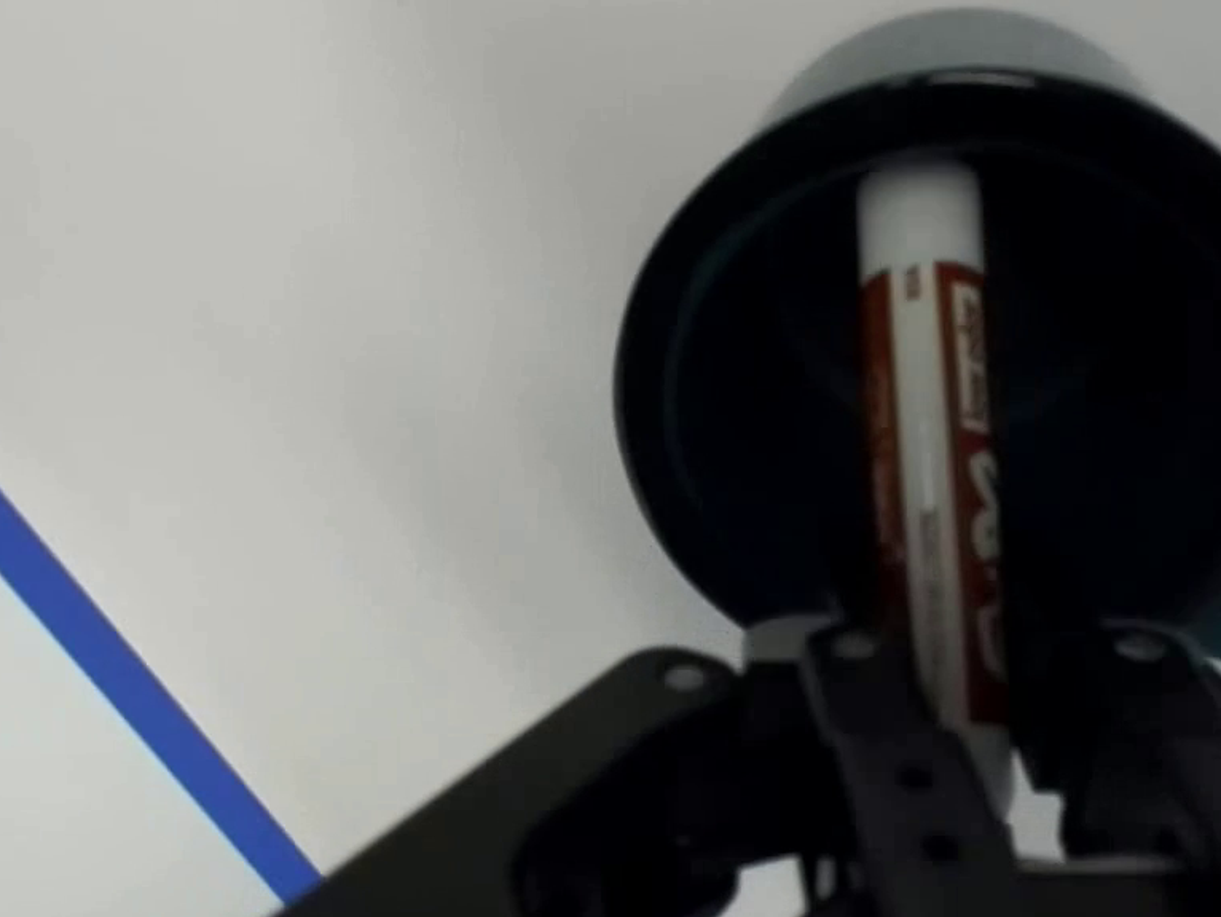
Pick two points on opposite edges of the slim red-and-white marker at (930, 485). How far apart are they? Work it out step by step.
True size ≈ 1.6 cm
Edges: (874, 489), (997, 482)
Apparent size = sqrt((997 - 874)^2 + (489 - 482)^2) = 123 px
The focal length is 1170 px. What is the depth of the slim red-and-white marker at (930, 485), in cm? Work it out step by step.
Depth = focal length * true size / apparent size = 1170 * 1.6 / 123 = 15.2 cm
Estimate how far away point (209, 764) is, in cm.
37.7
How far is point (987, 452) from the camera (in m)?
0.15
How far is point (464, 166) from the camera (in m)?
0.26
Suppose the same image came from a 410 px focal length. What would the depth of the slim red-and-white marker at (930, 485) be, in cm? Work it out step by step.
Depth = focal length * true size / apparent size = 410 * 1.6 / 123 = 5.3 cm
